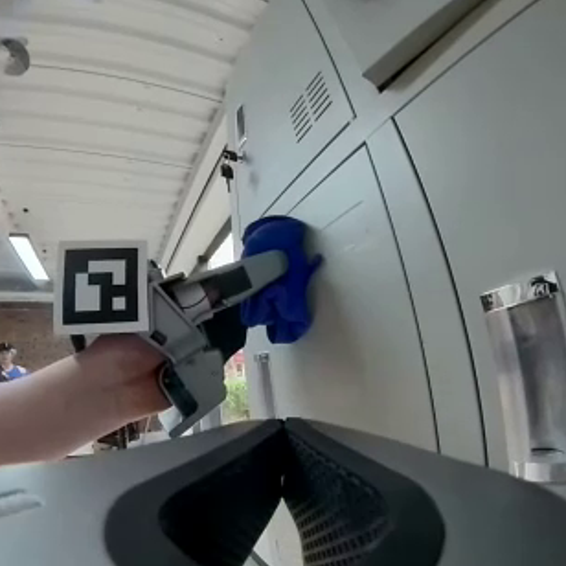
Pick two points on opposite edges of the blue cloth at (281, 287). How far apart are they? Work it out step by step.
True size ≈ 12.2 cm
Endpoints: (280, 342), (283, 218)
Apparent size = √((283 - 280)² + (342 - 218)²) = 124 px
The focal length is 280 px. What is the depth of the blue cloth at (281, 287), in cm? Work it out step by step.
Distance from the camera = focal length × true size / apparent size = 280 × 12.2 / 124 = 27.5 cm
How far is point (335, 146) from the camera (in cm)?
24.6
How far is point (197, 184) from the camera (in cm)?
222.7
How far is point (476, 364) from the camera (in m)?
0.136
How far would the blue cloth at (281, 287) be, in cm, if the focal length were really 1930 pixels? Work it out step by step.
Distance from the camera = focal length × true size / apparent size = 1930 × 12.2 / 124 = 189.9 cm
